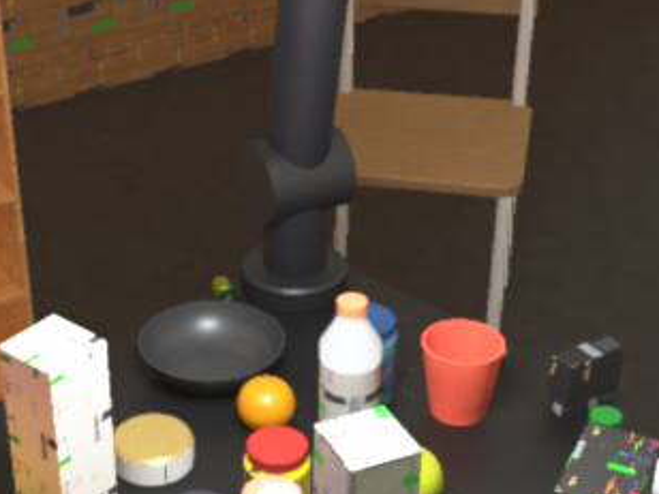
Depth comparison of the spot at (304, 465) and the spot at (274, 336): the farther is the spot at (274, 336).
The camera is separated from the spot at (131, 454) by 1.41 m.
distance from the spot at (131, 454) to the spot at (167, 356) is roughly 0.22 m
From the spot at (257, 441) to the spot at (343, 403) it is 0.16 m.
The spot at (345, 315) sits 1.42 m from the camera.
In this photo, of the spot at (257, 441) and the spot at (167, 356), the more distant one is the spot at (167, 356).
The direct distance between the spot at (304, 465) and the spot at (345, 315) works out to 0.18 m.
